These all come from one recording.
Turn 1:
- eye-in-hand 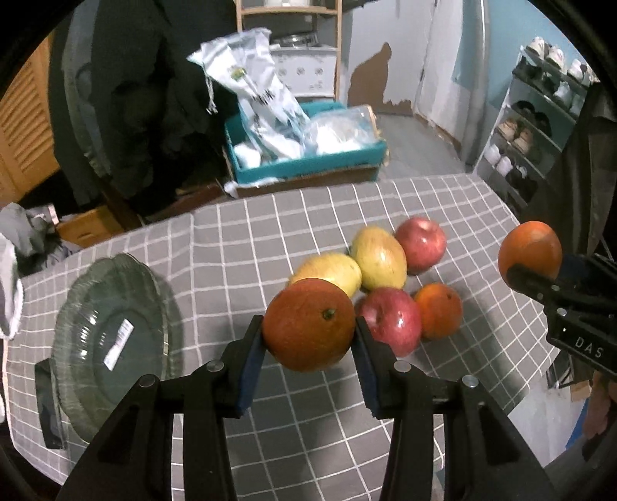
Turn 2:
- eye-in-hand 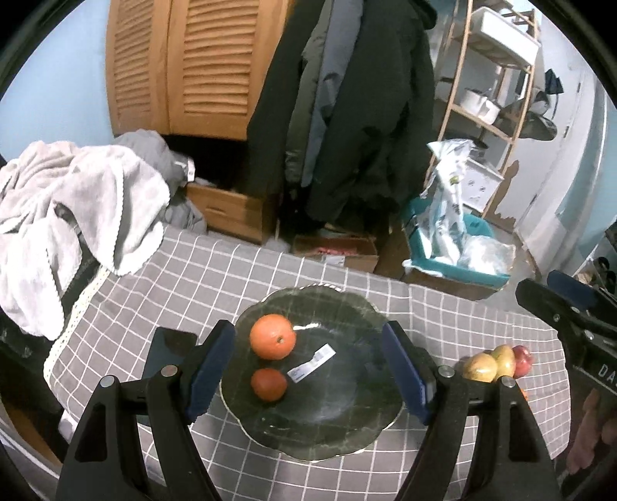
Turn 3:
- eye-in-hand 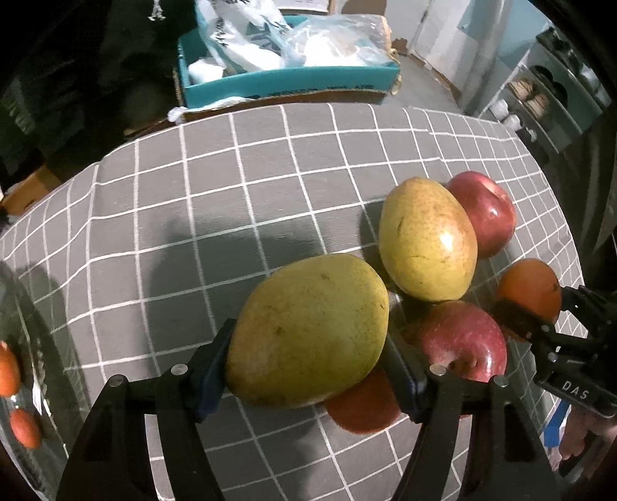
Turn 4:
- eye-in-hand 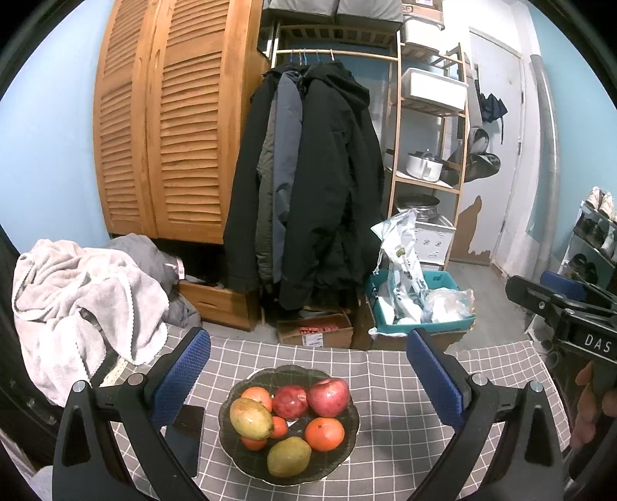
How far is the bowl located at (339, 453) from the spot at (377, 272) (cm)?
The direct distance between the bowl located at (339, 453) and the spot at (377, 272) works out to 48.5 centimetres.

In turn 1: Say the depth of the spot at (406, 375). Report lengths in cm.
Along the camera's viewing axis, the spot at (406, 375) is 6.7 centimetres out.

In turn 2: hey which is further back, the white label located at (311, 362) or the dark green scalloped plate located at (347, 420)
In terms of distance to the camera, between the white label located at (311, 362) and the dark green scalloped plate located at (347, 420) the larger belongs to the white label.

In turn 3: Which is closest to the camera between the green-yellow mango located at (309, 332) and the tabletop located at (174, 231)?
In the depth comparison of the green-yellow mango located at (309, 332) and the tabletop located at (174, 231), the closer one is the green-yellow mango.

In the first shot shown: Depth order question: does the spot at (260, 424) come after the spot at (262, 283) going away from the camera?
nope

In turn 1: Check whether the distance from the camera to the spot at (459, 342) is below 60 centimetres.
yep

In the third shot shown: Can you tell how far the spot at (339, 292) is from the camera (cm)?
The estimated depth of the spot at (339, 292) from the camera is 8.3 centimetres.

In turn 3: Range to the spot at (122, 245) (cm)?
The depth of the spot at (122, 245) is 12.0 centimetres.

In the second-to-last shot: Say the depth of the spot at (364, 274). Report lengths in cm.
Measured from the camera, the spot at (364, 274) is 9.3 centimetres away.

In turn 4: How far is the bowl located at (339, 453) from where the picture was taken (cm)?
The bowl located at (339, 453) sits 30.0 centimetres from the camera.

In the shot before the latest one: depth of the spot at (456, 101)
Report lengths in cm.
Relative to the camera, the spot at (456, 101) sits at a depth of 97.5 centimetres.

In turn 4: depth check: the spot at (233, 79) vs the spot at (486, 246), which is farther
Comparing the spot at (233, 79) with the spot at (486, 246), the object at greater depth is the spot at (486, 246).

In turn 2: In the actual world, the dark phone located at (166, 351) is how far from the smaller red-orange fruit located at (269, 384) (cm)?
The real-world distance between the dark phone located at (166, 351) and the smaller red-orange fruit located at (269, 384) is approximately 16.3 centimetres.

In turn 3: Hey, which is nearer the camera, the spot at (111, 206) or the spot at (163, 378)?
Out of the spot at (111, 206) and the spot at (163, 378), closest to the camera is the spot at (163, 378).

